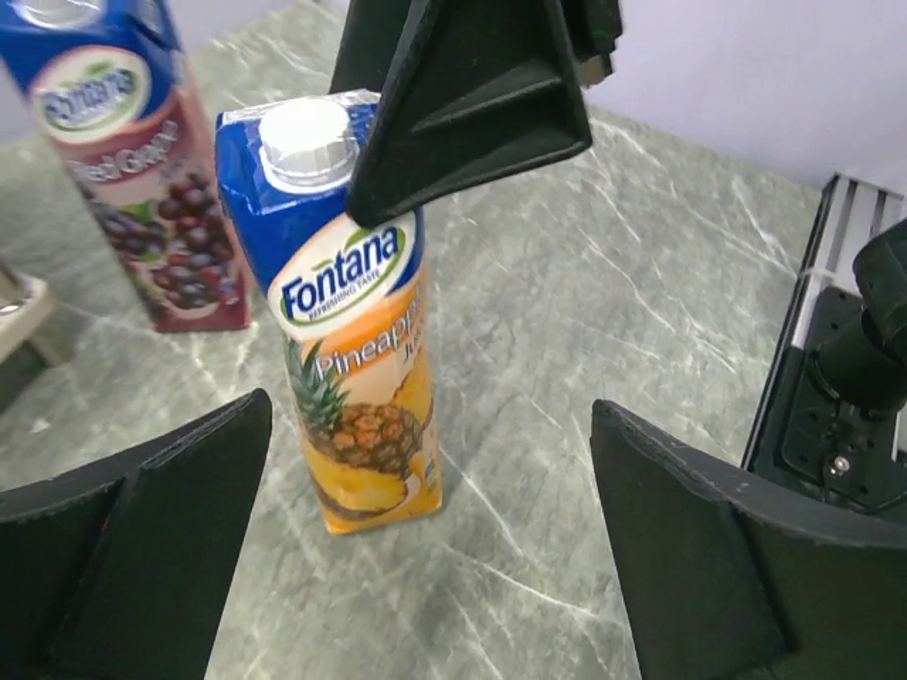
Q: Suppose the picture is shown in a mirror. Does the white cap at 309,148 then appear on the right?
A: yes
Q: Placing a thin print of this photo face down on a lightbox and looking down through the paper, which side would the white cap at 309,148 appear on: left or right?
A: right
